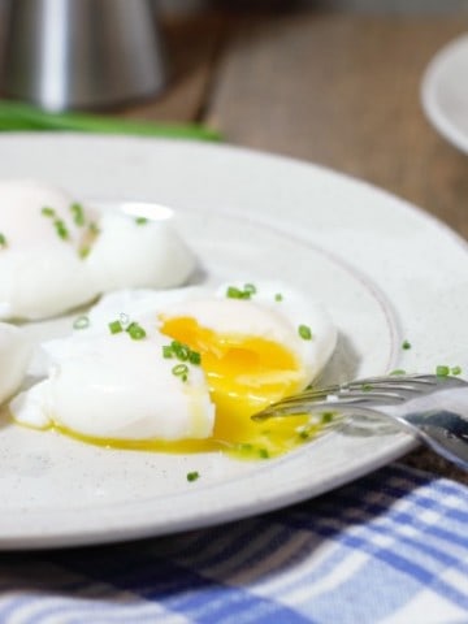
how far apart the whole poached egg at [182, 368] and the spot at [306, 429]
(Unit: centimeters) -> ~3.8 centimeters
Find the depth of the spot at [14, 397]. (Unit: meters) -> ~0.537 meters
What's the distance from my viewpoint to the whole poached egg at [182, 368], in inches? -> ~20.4 inches
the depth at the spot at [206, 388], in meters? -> ~0.518 meters
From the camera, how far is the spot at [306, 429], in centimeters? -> ~51.4 centimeters
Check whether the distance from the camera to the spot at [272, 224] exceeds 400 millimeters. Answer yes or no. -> yes
